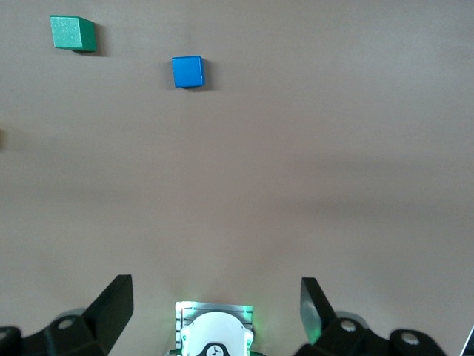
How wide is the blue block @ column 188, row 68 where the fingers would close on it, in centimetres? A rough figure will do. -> 5
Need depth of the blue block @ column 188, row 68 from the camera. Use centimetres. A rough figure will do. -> 50
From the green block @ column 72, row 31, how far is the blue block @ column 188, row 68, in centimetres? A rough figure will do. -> 20
